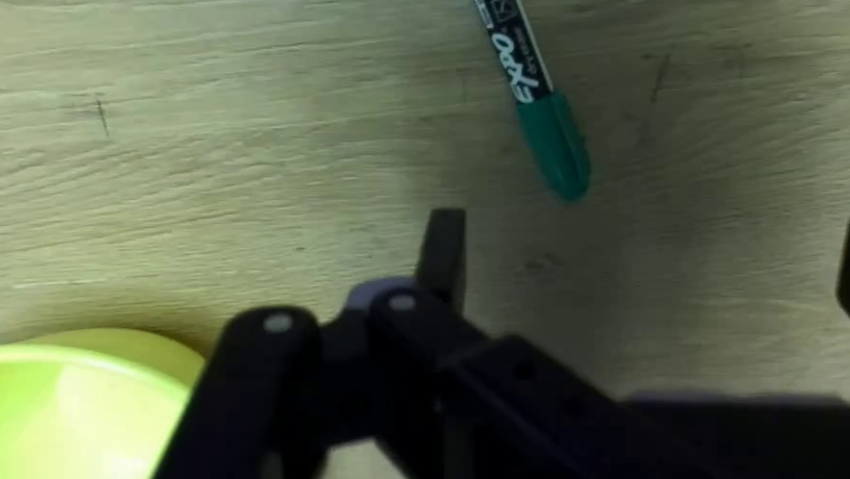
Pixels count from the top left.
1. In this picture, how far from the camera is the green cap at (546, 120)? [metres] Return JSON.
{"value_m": 0.302}
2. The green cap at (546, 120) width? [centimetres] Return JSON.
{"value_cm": 2.2}
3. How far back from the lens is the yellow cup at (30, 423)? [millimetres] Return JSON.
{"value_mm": 337}
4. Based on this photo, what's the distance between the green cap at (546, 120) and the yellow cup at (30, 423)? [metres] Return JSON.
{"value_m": 0.286}
